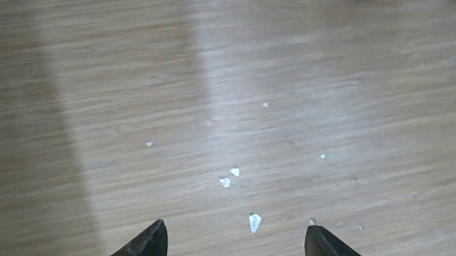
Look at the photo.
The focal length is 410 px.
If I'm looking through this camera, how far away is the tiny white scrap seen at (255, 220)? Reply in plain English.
About 31.0cm.

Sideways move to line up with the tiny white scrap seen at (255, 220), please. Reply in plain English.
About 0.9cm to the right.

